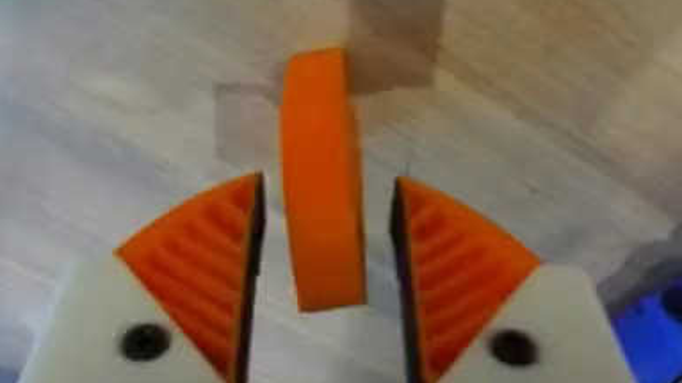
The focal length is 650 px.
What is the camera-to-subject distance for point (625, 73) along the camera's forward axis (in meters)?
0.237

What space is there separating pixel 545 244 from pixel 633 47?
9.2cm

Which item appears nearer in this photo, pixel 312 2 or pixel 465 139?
pixel 312 2

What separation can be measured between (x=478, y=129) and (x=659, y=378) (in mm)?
129

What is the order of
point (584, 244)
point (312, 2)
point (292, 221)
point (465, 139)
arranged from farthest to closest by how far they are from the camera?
point (584, 244), point (465, 139), point (312, 2), point (292, 221)

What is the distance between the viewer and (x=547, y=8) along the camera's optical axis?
223 millimetres

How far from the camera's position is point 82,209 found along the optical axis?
272mm

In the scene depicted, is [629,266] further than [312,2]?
Yes

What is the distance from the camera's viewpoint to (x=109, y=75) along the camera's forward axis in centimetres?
23.7

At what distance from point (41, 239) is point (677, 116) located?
264 mm

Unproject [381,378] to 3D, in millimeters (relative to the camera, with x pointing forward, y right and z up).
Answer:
(336, 21, -95)

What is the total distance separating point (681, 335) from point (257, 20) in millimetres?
207

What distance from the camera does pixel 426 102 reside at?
244 mm

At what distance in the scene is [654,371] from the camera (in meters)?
0.274

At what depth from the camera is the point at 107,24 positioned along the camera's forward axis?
0.740 ft

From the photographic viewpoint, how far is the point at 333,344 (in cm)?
32.1

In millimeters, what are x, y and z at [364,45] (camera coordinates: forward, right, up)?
(230, 8, 52)

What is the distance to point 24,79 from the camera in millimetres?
237

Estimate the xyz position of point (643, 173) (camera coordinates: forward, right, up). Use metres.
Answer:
(0.262, 0.120, 0.007)

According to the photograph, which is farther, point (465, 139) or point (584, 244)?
point (584, 244)

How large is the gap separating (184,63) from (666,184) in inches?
7.67

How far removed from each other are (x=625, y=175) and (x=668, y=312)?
2.33 inches

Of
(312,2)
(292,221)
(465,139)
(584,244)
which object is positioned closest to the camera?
(292,221)
